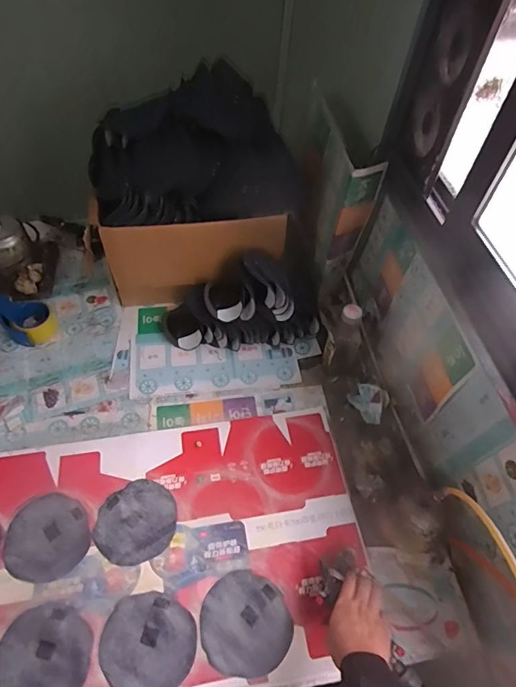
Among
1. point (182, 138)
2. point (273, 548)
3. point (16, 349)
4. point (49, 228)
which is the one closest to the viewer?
point (273, 548)

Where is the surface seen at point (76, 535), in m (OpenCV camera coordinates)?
(-0.336, 0.356, 0.808)

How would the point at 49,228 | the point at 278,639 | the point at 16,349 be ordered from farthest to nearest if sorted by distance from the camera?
the point at 49,228 → the point at 16,349 → the point at 278,639

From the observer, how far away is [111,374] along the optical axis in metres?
1.01

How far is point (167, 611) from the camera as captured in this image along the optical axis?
73.1 centimetres

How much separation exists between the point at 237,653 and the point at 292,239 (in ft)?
2.79

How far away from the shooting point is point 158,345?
106.0 cm

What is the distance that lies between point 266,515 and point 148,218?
64.5cm

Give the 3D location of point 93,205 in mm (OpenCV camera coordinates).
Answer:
(-349, -292, 934)

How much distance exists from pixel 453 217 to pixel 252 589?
721 millimetres

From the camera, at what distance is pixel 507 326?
0.65 m

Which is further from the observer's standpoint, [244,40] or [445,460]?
[244,40]

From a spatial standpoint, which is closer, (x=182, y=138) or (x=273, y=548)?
(x=273, y=548)

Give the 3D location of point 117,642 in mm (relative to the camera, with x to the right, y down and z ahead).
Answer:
(-228, 485, 706)

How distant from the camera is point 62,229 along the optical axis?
130.1 cm

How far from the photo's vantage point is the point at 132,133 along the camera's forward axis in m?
0.92

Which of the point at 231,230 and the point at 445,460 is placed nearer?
the point at 445,460

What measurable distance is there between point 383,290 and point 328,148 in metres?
0.35

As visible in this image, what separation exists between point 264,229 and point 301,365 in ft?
1.06

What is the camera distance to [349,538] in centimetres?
81.4

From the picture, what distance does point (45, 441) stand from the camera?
2.986ft

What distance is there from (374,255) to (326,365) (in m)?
0.29

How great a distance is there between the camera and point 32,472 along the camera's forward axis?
2.838 ft
